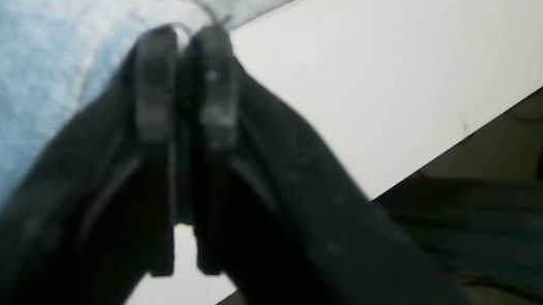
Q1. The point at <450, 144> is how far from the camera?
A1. Approximately 37.4 centimeters

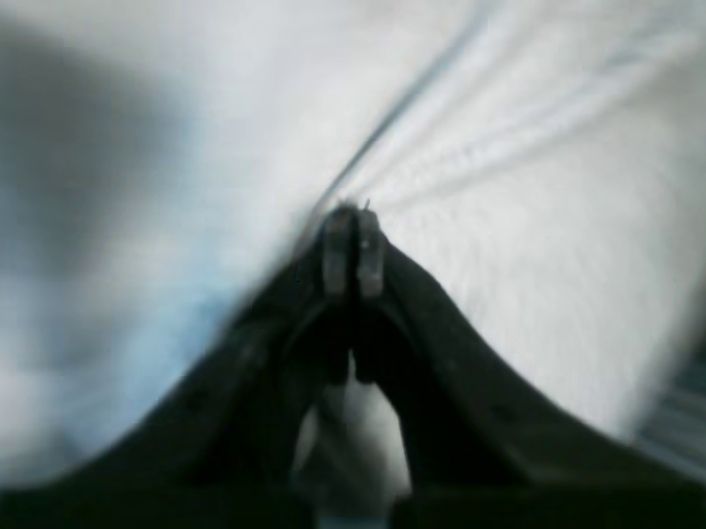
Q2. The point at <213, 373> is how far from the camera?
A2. Approximately 6.8 centimeters

